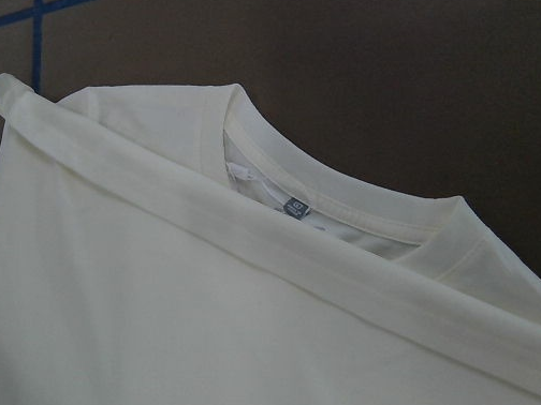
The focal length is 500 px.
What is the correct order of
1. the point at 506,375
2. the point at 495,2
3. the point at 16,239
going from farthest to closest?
the point at 16,239 → the point at 495,2 → the point at 506,375

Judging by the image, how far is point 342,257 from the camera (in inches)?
11.98

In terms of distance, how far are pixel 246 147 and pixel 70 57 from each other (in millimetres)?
180

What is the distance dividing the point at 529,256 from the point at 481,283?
0.029 m

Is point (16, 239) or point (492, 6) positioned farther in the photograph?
point (16, 239)

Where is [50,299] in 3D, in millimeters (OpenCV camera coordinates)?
(-172, 76, 384)

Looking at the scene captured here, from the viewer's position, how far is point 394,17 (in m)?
0.313

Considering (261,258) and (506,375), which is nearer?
(506,375)

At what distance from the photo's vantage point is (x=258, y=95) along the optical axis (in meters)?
0.341

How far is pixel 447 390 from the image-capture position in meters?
0.284

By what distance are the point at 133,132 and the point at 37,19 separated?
150 millimetres

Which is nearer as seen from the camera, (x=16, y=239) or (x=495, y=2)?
(x=495, y=2)

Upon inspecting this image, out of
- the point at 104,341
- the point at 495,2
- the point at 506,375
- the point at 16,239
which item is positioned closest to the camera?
the point at 506,375

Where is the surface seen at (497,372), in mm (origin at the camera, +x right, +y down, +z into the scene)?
(121, 91, 273)

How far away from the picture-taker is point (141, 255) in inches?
14.13

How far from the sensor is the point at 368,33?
318 millimetres

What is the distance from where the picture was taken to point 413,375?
29.2cm

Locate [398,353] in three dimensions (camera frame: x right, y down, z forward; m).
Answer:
(0.074, 0.088, 0.296)

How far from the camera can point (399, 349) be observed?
296 millimetres

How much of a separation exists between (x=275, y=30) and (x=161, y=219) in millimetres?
155

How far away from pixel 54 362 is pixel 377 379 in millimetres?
242

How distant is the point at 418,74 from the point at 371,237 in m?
0.103

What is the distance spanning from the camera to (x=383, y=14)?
1.035 ft
